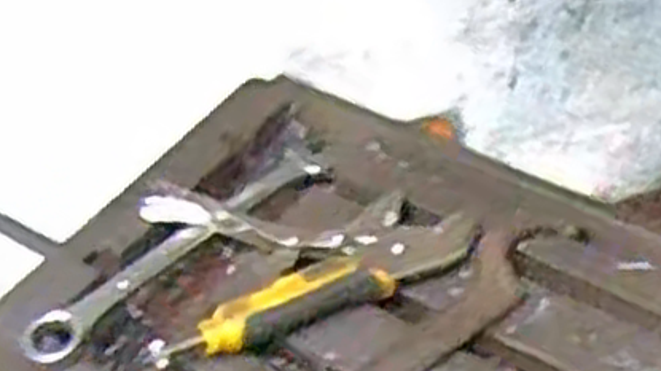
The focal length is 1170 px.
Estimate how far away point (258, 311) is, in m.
0.598
